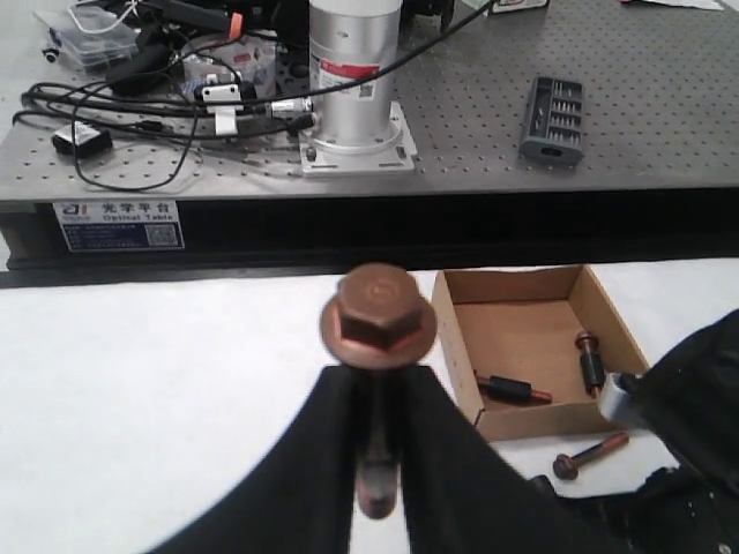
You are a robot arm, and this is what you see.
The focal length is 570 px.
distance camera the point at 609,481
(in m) 0.441 meters
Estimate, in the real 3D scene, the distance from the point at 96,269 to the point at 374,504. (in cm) 56.7 centimeters
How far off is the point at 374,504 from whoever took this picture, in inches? 4.6 inches
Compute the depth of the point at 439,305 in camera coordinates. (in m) 0.527 meters
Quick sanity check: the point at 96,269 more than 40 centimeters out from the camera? Yes
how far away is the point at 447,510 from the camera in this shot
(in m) 0.068 meters
